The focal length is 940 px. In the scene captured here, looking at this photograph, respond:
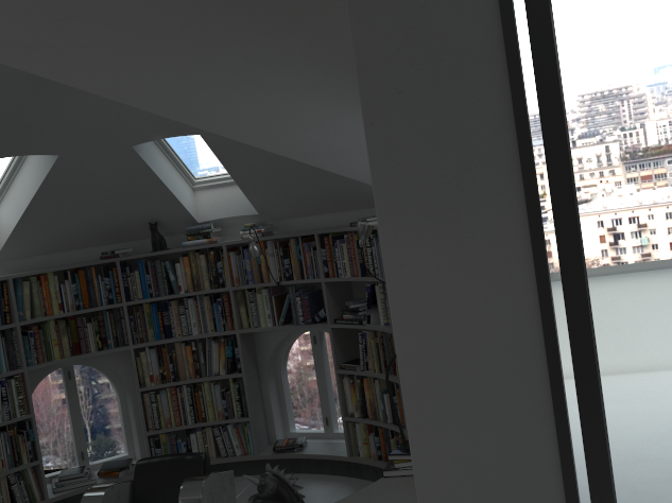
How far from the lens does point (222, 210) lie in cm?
827

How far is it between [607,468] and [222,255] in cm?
528

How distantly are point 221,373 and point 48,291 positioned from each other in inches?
64.0

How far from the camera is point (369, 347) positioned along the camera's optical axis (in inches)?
290

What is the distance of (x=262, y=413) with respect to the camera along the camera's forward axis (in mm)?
8437

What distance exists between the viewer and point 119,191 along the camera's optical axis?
7.75 metres

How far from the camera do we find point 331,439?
835 centimetres

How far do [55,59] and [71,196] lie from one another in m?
3.89

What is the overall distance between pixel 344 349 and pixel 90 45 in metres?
4.43

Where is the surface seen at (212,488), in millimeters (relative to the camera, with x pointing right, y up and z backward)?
(-795, -1532, -6071)

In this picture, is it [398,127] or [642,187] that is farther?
[642,187]

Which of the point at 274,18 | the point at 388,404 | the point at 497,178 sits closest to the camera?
the point at 497,178

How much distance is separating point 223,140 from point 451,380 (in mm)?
4202

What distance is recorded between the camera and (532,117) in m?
20.0

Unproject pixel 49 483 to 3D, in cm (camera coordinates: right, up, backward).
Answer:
(-252, -204, -827)

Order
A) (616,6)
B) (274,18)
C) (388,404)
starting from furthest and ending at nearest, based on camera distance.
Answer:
(616,6) > (388,404) > (274,18)

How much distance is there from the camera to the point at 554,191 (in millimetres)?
3213

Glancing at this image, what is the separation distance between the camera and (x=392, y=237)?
3342mm

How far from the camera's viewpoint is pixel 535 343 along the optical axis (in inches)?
128

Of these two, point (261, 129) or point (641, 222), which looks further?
point (641, 222)

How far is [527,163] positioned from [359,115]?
139 centimetres

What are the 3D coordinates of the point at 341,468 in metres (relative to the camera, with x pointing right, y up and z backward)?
(0.04, -1.80, -7.81)

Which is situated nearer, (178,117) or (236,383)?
(178,117)
